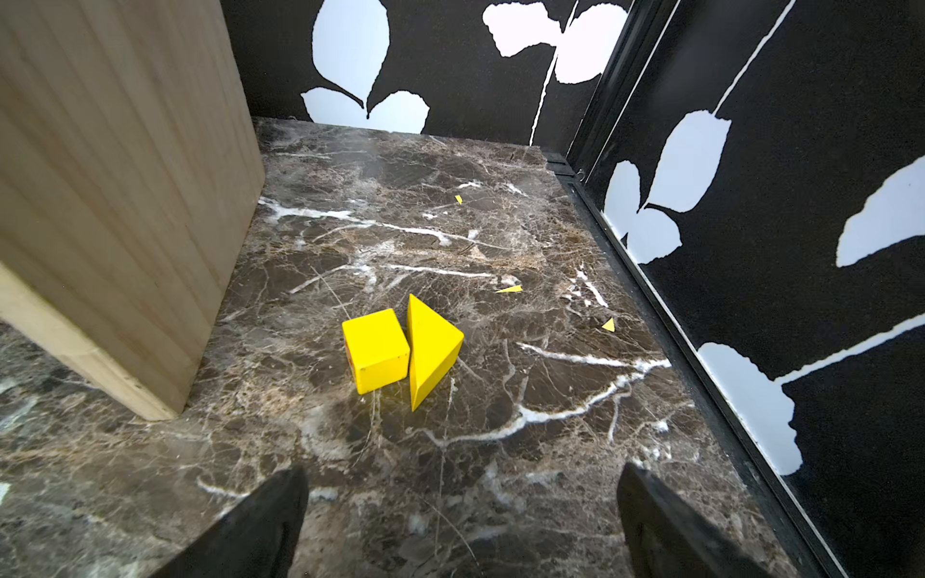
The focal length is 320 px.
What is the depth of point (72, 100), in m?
0.103
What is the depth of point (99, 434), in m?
0.149
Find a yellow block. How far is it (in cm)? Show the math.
Pixel: (377, 344)
Edge pixels: (367, 315), (388, 384)
Apparent span = sqrt((388 - 367)^2 + (384 - 315)^2) = 72 px
Actual span: about 3.7 cm
Distance from the camera = focal length * actual span / apparent span = 320 * 3.7 / 72 = 16.4 cm
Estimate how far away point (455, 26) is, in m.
0.338
